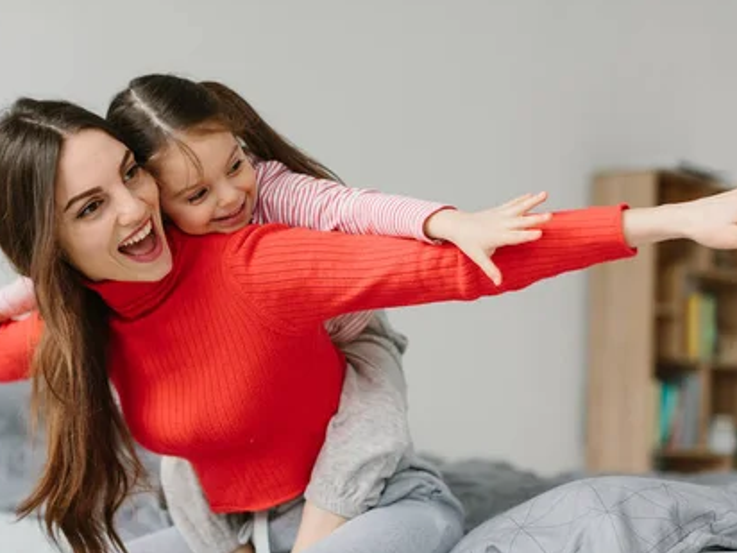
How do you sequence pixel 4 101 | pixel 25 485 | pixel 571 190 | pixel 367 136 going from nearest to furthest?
pixel 25 485
pixel 4 101
pixel 367 136
pixel 571 190

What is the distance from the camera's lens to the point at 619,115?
451cm

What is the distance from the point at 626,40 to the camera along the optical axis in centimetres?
455

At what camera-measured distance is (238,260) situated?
4.50 ft

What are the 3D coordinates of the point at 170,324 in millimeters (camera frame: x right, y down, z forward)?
(-238, 58, 1451)

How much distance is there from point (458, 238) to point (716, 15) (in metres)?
4.09

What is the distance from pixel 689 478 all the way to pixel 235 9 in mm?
1798

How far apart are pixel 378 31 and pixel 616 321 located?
4.60 ft

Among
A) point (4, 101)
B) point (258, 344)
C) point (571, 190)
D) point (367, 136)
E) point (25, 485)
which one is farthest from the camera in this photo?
point (571, 190)

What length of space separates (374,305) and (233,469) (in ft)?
1.15

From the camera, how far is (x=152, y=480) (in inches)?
84.4

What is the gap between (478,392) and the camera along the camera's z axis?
3.95 meters

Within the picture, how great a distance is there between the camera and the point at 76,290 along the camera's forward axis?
147 centimetres

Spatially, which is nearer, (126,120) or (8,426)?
(126,120)

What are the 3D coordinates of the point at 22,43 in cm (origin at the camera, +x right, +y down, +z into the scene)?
(-84, -57, 294)

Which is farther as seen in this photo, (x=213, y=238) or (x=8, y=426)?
(x=8, y=426)

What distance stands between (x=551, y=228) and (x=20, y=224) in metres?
0.62

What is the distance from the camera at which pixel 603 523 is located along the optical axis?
1274 millimetres

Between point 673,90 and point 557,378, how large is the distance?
1.31 metres

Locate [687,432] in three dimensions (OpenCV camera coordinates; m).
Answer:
(1.20, 0.58, 4.52)

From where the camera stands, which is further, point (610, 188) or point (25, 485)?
point (610, 188)

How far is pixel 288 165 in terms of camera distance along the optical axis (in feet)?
5.28

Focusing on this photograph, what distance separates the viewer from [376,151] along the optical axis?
144 inches
